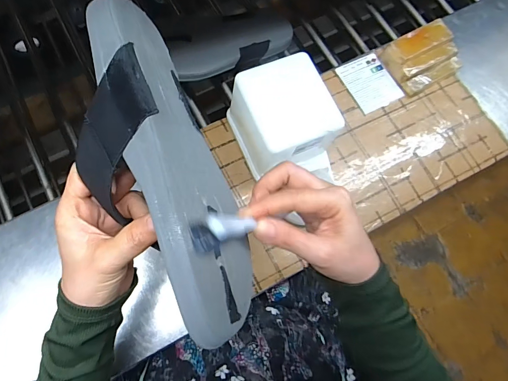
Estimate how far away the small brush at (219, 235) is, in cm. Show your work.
Edge pixels: (197, 252), (250, 218)
Physical size across the line of sight ~ 4.1 cm
Size in pixels = sqrt((250 - 197)**2 + (252 - 218)**2) = 63 px
Focal length ~ 330 px
Depth = focal length * physical size / size in pixels = 330 * 4.1 / 63 = 21.5 cm
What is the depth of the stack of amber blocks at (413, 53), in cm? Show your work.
Edge pixels: (385, 69), (452, 33)
Physical size across the line of sight ~ 11.4 cm
Size in pixels = sqrt((452 - 385)**2 + (69 - 33)**2) = 76 px
Depth = focal length * physical size / size in pixels = 330 * 11.4 / 76 = 49.5 cm
